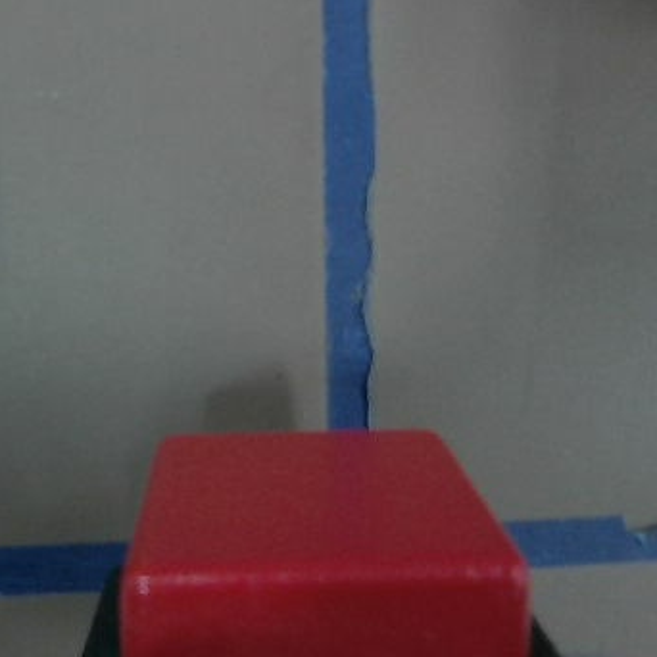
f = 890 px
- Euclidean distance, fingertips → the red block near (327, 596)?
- Approximately 54mm.
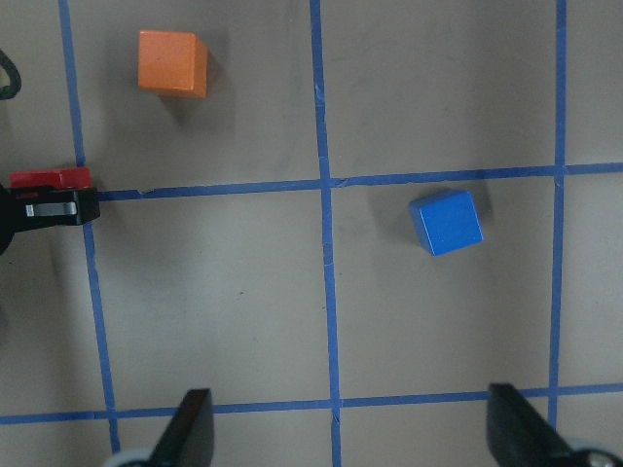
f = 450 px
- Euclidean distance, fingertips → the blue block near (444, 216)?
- Approximately 285mm.
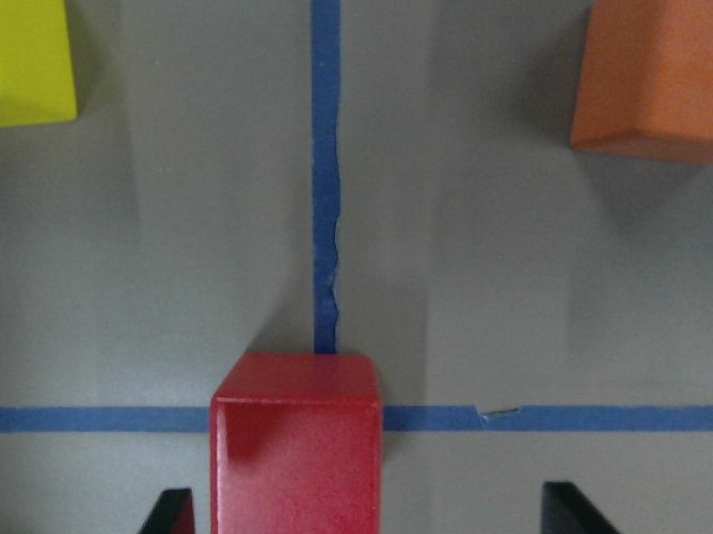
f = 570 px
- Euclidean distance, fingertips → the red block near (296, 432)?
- Approximately 27mm.
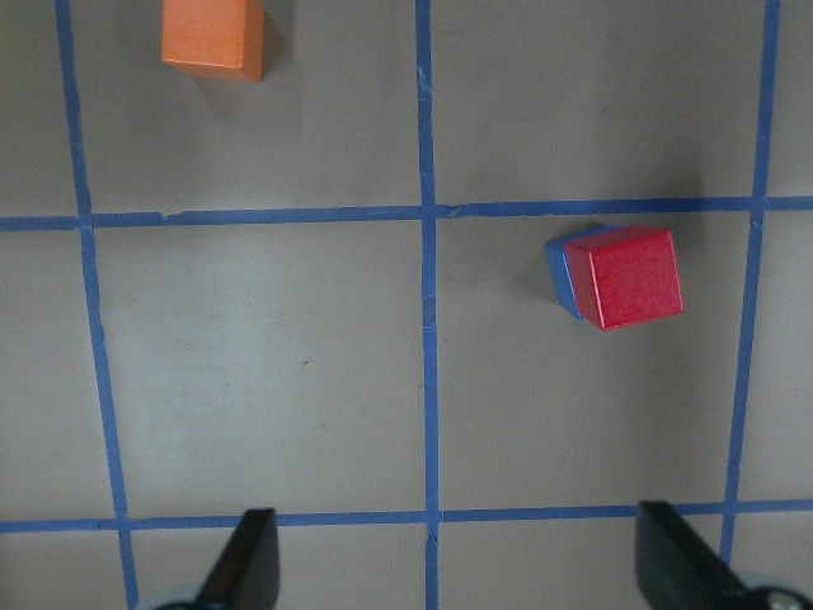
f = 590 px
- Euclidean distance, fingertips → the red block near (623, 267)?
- Approximately 215mm.
